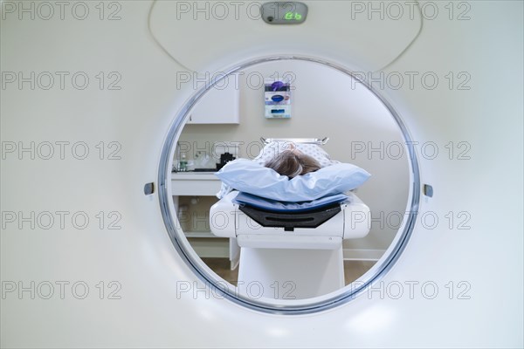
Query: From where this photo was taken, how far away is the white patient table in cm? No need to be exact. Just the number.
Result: 221
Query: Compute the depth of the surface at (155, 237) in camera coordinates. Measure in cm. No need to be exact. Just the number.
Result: 162
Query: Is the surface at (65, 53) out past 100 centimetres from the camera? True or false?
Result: True.
